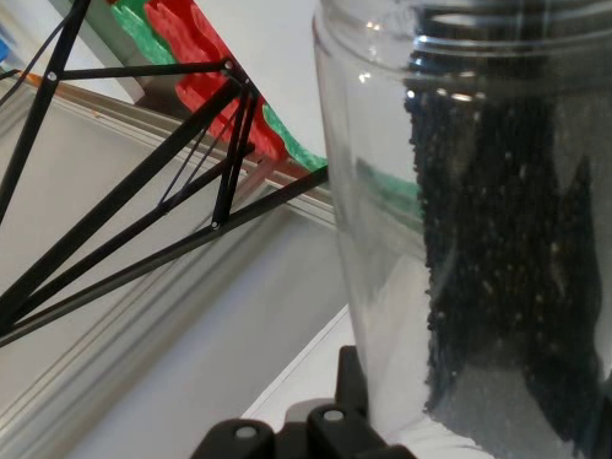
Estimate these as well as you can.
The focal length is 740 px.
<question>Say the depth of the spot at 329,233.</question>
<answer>approx. 40.9 inches</answer>
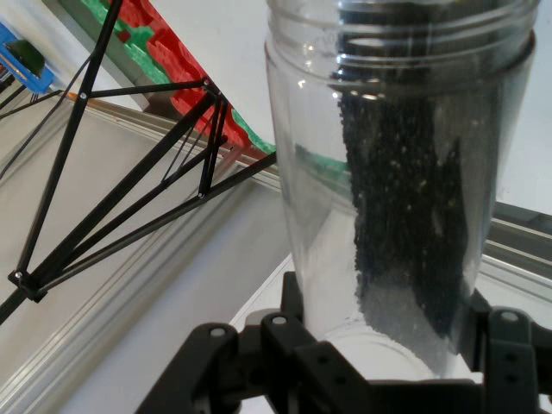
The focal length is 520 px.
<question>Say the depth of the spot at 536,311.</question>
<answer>approx. 23.2 inches</answer>
